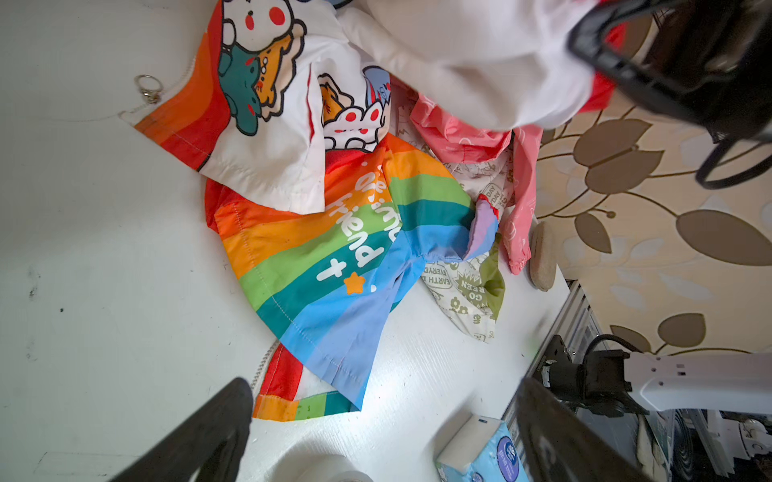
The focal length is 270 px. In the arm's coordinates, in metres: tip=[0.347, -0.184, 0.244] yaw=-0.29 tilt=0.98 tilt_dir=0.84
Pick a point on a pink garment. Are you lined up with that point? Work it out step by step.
Pink garment: at (462, 144)
Spot straight below the gripper: (259, 370)
Offset right in the image ≈ 0.250 m
Offset up in the image ≈ 0.319 m
Image right, in the arm's axes = (cos(yaw), sin(yaw)) = (cos(-0.29), sin(-0.29)) = (0.958, -0.286)
Image up, in the arm's axes = (-sin(yaw), cos(yaw)) = (0.286, 0.958)
Move = offset right * image right + offset up * image up = 0.250 * (0.958, -0.286) + 0.319 * (0.286, 0.958) = (0.331, 0.234) m
New position = tip + move = (0.347, -0.184) + (0.331, 0.234) = (0.678, 0.050) m
Distance to move = sqrt(0.331^2 + 0.234^2) = 0.405 m
Lined up (within 0.02 m)? 0.405 >= 0.02, so no
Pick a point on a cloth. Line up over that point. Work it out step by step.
Cloth: at (325, 270)
Spot straight below the gripper: (259, 370)
Offset right in the image ≈ 0.052 m
Offset up in the image ≈ 0.100 m
Image right, in the arm's axes = (cos(yaw), sin(yaw)) = (cos(-0.29), sin(-0.29)) = (0.958, -0.286)
Image up, in the arm's axes = (-sin(yaw), cos(yaw)) = (0.286, 0.958)
Move = offset right * image right + offset up * image up = 0.052 * (0.958, -0.286) + 0.100 * (0.286, 0.958) = (0.078, 0.081) m
New position = tip + move = (0.347, -0.184) + (0.078, 0.081) = (0.425, -0.103) m
Distance to move = sqrt(0.078^2 + 0.081^2) = 0.112 m
Lined up before the move (within 0.02 m)? 0.112 >= 0.02, so no
